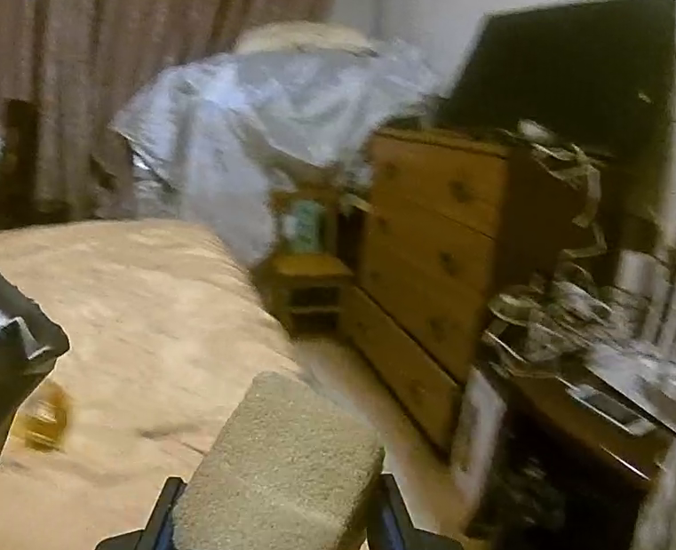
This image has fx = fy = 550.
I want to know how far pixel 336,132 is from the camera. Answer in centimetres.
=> Estimated at 207.9 centimetres.
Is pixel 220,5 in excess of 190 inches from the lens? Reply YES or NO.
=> NO.
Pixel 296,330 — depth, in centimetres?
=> It's 209.8 centimetres away.
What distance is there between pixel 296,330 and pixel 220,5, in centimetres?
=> 169.2 centimetres or so.
